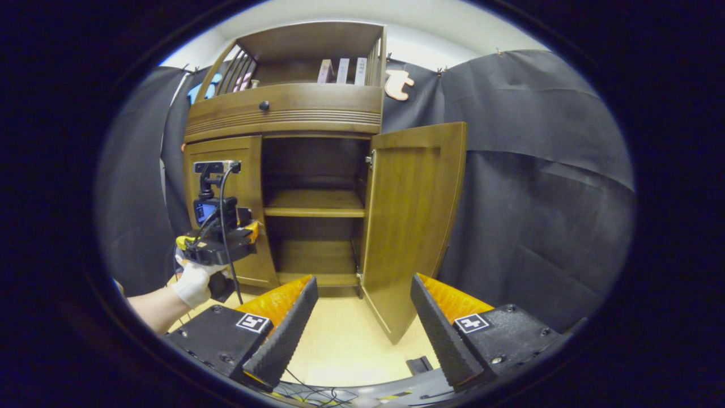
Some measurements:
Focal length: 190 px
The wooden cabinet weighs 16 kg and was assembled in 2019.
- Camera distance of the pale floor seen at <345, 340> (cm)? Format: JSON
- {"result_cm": 37.3}
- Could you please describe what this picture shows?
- A wide-angle view shows a brown wooden cabinet with its right door open, a gloved hand holding a device on the left, and the black and orange jaws of a gripper in the foreground.
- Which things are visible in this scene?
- Wooden cabinet, gripper jaws, gloved hand, handheld device, dark curtains, pale floor.
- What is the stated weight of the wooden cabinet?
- The stated weight of the wooden cabinet is 16 kg.
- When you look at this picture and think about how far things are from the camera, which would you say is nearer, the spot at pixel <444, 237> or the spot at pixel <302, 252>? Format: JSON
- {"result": "spot at pixel <444, 237>"}
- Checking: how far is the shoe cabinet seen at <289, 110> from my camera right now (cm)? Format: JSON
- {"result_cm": 32.0}
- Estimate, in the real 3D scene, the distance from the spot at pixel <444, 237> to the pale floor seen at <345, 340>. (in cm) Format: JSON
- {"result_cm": 44.2}
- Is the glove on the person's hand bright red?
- No, the glove is white.
